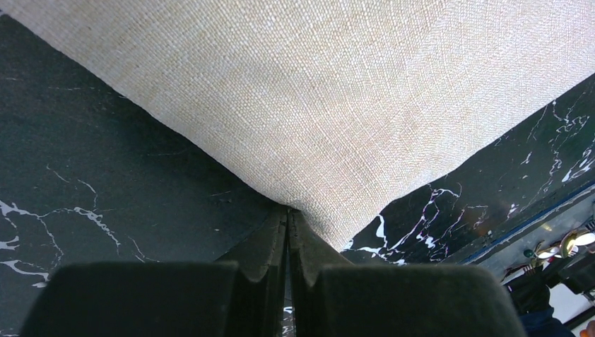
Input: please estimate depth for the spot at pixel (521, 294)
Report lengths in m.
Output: 0.983 m
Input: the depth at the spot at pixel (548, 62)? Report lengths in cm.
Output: 14.3 cm
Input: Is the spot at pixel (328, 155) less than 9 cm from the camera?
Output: no
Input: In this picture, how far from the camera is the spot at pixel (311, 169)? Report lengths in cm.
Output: 12.4 cm
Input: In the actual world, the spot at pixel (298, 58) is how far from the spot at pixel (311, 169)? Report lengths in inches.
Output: 1.8 in
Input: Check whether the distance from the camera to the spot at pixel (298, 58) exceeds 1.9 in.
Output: yes
